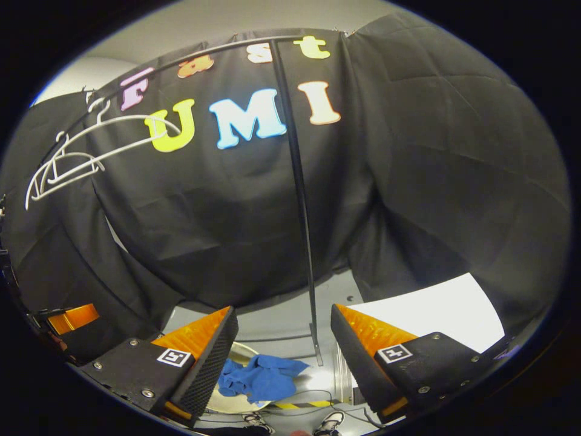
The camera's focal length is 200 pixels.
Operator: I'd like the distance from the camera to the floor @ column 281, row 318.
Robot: ~111.5 centimeters.
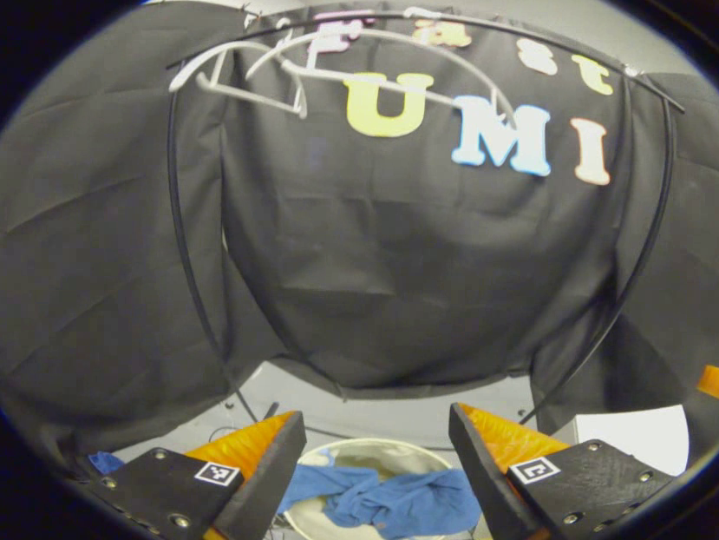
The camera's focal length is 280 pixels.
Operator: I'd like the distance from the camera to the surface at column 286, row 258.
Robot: ~101.7 centimeters.
